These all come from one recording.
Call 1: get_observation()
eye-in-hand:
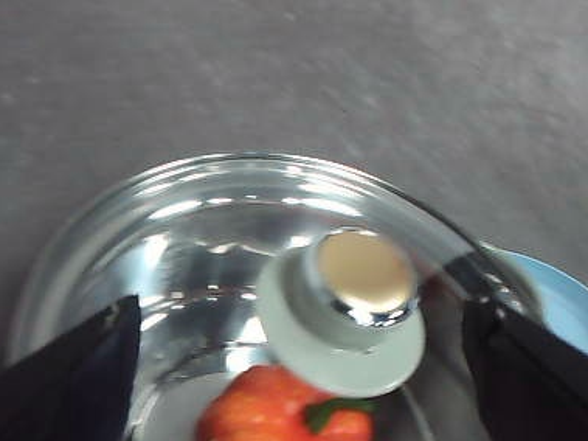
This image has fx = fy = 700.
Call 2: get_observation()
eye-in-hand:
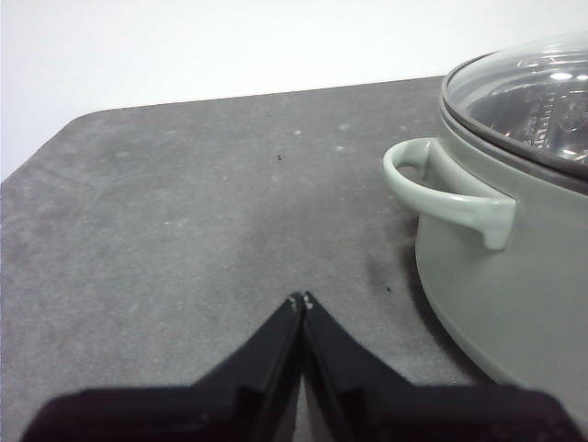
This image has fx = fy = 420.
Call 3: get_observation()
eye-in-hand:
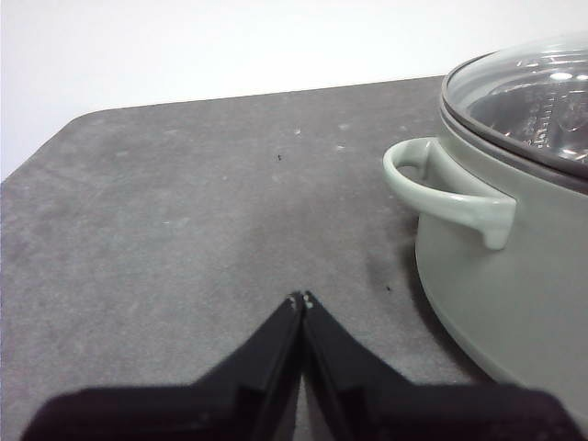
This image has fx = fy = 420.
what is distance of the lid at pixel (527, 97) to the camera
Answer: 11.3 inches.
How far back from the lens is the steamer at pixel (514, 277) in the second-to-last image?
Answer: The steamer at pixel (514, 277) in the second-to-last image sits about 7.1 inches away.
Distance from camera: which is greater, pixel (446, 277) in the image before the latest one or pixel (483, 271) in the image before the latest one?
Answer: Looks like pixel (446, 277) in the image before the latest one.
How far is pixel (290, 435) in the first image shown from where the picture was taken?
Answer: I'd say 11.6 inches.
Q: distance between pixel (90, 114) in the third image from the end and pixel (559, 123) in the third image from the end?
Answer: Roughly 20.0 inches.
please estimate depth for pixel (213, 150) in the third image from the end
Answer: 23.1 inches, roughly.
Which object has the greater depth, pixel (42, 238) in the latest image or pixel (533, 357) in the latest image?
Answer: Pixel (42, 238) in the latest image is deeper.
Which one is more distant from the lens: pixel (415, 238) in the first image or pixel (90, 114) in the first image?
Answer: The farther one is pixel (90, 114) in the first image.
